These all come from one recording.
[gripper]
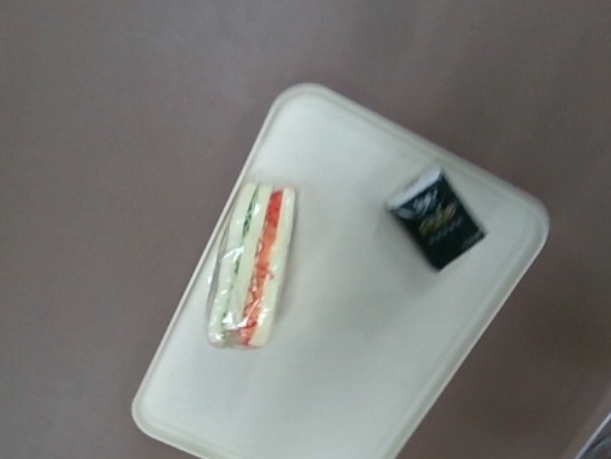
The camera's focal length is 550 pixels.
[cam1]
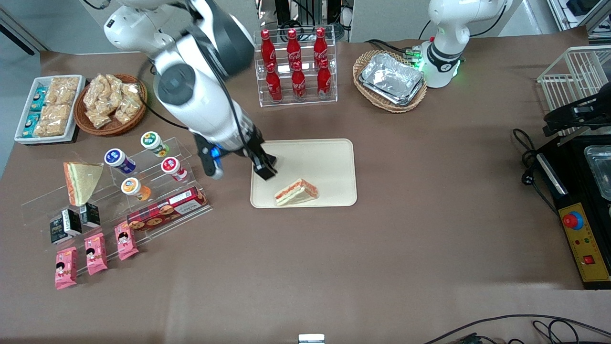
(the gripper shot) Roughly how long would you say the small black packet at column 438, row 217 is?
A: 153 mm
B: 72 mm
B
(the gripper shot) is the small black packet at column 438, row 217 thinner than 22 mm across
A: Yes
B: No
B
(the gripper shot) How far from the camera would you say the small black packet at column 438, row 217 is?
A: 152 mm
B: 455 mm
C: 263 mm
B
